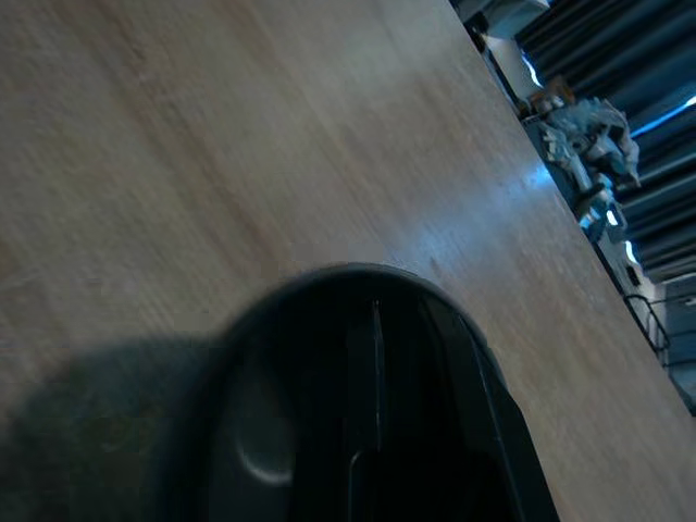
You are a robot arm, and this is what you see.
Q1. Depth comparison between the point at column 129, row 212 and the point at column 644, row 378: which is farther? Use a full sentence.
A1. Between the point at column 129, row 212 and the point at column 644, row 378, the greater distance from the camera belongs to the point at column 644, row 378.

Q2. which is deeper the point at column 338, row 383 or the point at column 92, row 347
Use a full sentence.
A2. Of the point at column 338, row 383 and the point at column 92, row 347, the more distant from the viewpoint is the point at column 92, row 347.

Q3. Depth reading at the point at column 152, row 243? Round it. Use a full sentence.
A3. The point at column 152, row 243 is at a depth of 15 cm.

